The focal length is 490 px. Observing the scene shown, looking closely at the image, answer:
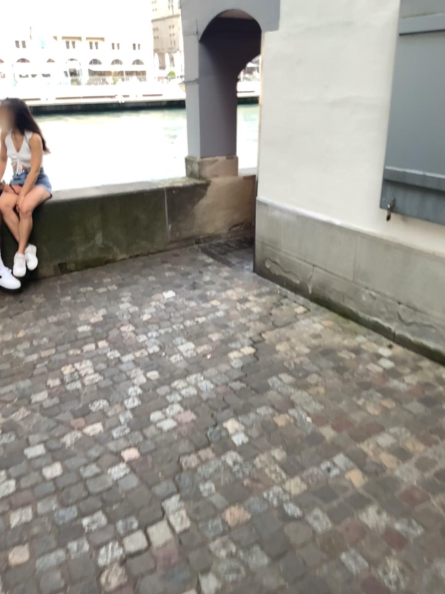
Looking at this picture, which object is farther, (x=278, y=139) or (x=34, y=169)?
(x=34, y=169)

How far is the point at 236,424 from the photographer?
247 centimetres

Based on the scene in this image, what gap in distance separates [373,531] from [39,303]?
309 centimetres

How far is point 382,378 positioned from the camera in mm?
2799

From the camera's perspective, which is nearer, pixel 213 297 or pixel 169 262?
pixel 213 297

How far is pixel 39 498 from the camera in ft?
6.81

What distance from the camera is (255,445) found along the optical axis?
2.32m

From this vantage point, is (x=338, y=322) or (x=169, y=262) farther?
(x=169, y=262)

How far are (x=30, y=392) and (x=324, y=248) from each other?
7.40 feet

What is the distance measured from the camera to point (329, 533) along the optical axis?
71.9 inches

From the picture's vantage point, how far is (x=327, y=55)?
10.8ft

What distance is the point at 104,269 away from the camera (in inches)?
183

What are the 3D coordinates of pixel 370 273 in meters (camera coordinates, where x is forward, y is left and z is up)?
(3.34, -1.02, 0.11)

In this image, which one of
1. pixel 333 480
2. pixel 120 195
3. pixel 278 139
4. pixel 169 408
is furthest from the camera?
pixel 120 195

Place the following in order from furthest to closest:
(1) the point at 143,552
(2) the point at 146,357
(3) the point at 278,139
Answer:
(3) the point at 278,139 → (2) the point at 146,357 → (1) the point at 143,552

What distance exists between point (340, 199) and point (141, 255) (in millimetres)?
2267

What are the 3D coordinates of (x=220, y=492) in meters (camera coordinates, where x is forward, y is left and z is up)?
(2.06, 0.01, -0.84)

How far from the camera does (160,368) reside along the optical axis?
119 inches

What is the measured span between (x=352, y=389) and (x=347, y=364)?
0.27 m

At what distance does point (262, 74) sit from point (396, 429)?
2.89 m

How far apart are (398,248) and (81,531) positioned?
7.69 ft

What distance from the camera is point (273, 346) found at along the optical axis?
321 centimetres

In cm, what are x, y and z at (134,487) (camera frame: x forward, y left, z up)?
(211, 37, -85)
